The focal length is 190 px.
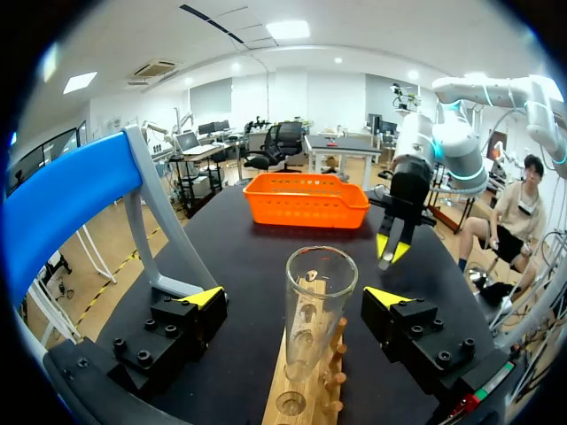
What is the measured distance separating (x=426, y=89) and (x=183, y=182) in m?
6.436

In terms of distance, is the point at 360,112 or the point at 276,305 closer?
the point at 276,305

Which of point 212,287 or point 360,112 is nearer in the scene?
point 212,287

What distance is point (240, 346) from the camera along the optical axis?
201mm

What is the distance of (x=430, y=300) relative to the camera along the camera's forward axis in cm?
24.1

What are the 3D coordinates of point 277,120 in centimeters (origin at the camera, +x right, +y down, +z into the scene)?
(-40.4, -278.4, 468.1)

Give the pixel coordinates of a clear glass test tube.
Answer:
(317,305)

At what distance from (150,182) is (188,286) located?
0.624 feet

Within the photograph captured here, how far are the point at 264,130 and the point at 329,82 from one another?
2.310 m

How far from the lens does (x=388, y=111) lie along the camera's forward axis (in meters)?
4.091

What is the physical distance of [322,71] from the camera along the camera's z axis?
12.382 ft

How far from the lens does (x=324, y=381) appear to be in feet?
0.483

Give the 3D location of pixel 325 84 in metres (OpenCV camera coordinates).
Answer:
(0.882, -3.635, 3.979)

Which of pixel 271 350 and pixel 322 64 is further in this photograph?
pixel 322 64

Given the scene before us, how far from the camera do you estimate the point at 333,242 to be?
1.308ft

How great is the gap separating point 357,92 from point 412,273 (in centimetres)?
534.0

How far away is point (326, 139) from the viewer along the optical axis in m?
2.106

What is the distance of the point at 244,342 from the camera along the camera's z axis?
0.208 meters
